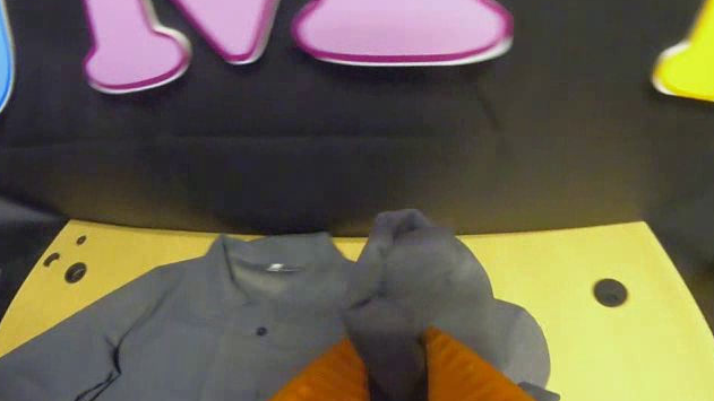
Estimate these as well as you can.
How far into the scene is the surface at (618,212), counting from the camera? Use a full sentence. The camera is separated from the surface at (618,212) by 46.7 cm.
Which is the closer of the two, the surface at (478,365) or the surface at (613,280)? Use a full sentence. Between the surface at (478,365) and the surface at (613,280), the lens is nearest to the surface at (478,365).
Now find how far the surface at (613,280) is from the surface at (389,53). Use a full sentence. The direct distance between the surface at (389,53) and the surface at (613,280) works out to 46.0 cm.
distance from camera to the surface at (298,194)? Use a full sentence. The depth of the surface at (298,194) is 43.5 cm.
